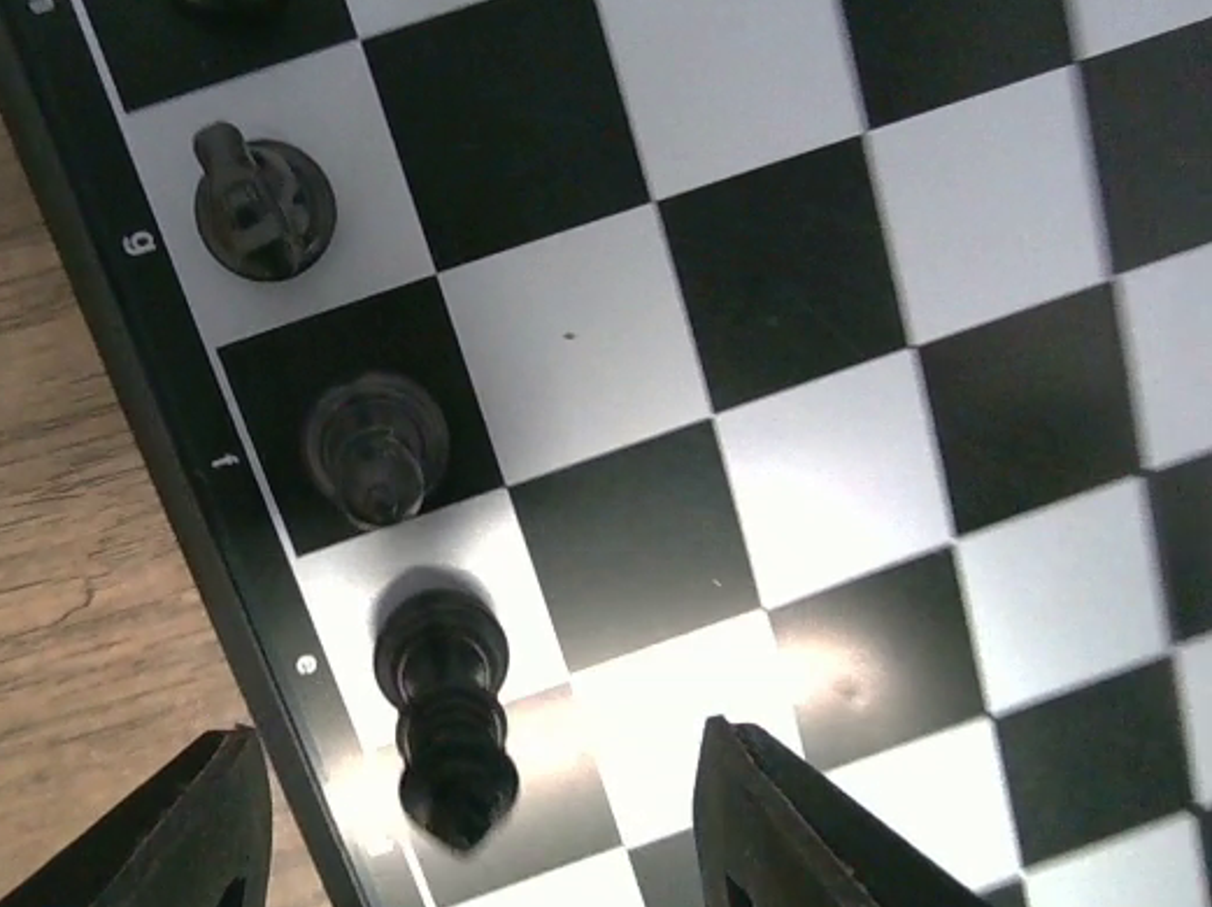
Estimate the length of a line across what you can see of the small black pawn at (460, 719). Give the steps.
Real size ≈ 1.3 cm
Edge pixels: (398, 724), (504, 716)
Size in pixels = √((504 - 398)² + (724 - 716)²) = 106 px
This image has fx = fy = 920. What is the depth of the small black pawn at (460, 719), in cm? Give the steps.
Depth = focal length · real size / size in pixels = 920 · 1.3 / 106 = 11.3 cm
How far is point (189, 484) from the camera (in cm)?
12.7
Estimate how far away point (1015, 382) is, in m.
0.14
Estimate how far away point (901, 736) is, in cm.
14.6
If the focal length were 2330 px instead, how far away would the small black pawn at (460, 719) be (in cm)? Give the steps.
Depth = focal length · real size / size in pixels = 2330 · 1.3 / 106 = 28.6 cm
